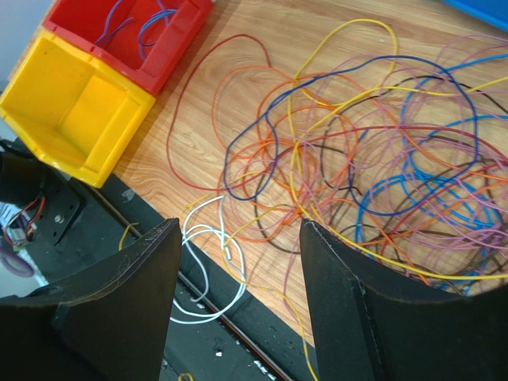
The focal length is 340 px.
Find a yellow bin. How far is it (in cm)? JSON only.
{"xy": [73, 107], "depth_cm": 47.8}
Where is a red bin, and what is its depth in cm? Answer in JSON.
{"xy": [76, 19], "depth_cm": 43.2}
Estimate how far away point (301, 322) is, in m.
0.273
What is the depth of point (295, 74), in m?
0.332
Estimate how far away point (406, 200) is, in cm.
25.9
